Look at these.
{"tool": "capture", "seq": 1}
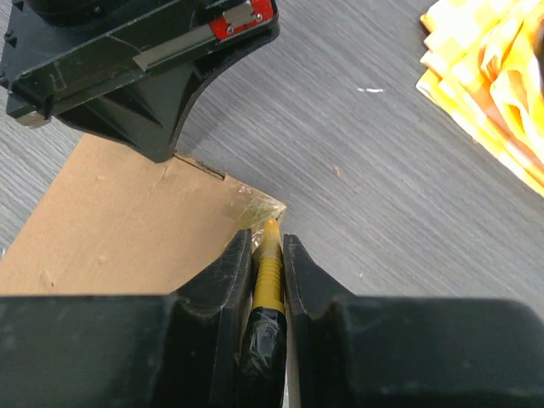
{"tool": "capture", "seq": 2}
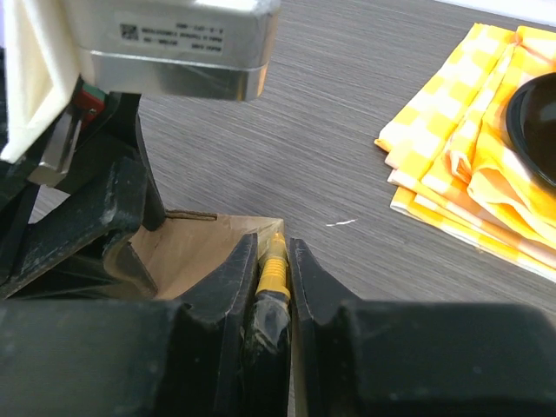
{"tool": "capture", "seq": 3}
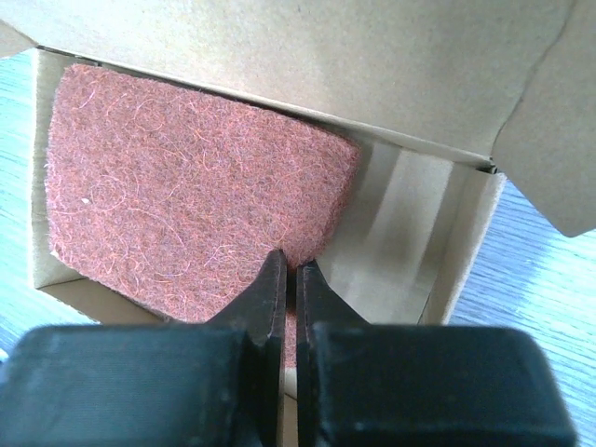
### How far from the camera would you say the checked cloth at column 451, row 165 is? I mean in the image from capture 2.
9.7 inches.

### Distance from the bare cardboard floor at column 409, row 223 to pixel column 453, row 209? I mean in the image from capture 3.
0.6 inches.

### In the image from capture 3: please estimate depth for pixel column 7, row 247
10.6 inches.

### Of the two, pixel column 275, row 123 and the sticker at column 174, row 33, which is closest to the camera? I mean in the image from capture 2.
The sticker at column 174, row 33.

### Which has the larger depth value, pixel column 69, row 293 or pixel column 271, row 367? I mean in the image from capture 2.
Pixel column 69, row 293.

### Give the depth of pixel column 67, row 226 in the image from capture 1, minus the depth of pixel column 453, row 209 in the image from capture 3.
2.5 inches.

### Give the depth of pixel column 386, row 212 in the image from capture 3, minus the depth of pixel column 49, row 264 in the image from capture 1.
-2.0 inches.

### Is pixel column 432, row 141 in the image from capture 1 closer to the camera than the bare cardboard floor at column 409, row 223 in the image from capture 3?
No.

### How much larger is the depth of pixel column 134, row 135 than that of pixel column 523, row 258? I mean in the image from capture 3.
0.8 inches.

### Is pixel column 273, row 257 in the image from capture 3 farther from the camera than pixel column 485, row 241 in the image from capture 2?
No.

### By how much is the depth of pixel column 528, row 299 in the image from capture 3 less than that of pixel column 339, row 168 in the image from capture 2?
5.8 inches.

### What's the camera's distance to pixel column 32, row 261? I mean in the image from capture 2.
4.2 inches.

